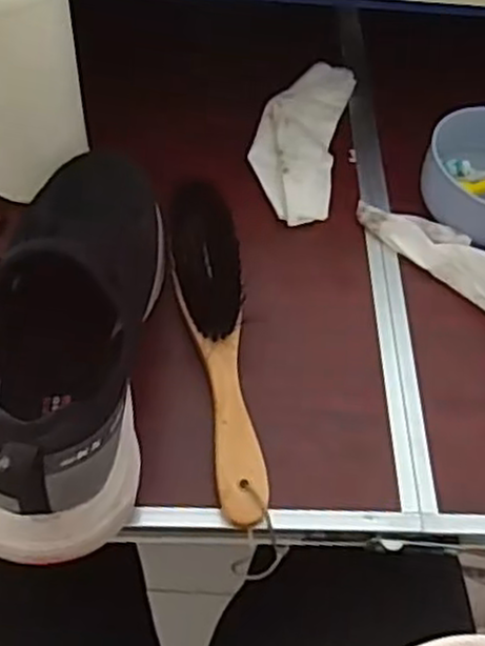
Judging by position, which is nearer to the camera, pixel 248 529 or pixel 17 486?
pixel 17 486

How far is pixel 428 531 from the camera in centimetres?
45.5

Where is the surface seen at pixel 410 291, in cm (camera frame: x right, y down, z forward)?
(12.1, -2.3, 54.5)

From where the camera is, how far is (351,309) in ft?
1.752

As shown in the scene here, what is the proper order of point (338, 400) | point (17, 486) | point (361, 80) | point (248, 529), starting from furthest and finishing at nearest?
point (361, 80) > point (338, 400) > point (248, 529) > point (17, 486)

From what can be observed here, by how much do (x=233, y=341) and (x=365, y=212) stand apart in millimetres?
154

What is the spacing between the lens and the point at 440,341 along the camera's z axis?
52.4cm

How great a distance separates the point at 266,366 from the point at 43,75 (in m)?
0.240

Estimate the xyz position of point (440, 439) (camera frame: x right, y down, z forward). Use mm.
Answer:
(124, 71, 485)

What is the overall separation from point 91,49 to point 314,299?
27.1 cm

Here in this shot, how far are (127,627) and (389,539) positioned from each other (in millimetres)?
224

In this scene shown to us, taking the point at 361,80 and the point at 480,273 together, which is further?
the point at 361,80

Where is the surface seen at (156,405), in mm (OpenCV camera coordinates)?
(-57, 53, 508)

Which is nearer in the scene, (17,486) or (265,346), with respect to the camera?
(17,486)

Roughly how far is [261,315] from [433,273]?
0.132 metres

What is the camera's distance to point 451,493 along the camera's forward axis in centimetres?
46.6

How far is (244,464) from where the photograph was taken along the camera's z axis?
0.453m

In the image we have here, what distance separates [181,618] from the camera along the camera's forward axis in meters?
0.578

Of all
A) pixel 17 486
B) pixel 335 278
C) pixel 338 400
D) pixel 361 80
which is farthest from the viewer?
pixel 361 80

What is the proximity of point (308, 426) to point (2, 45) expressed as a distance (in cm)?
30.4

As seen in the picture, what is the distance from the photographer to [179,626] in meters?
0.576

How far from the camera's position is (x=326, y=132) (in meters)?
0.620

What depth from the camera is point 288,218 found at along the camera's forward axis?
1.853 ft
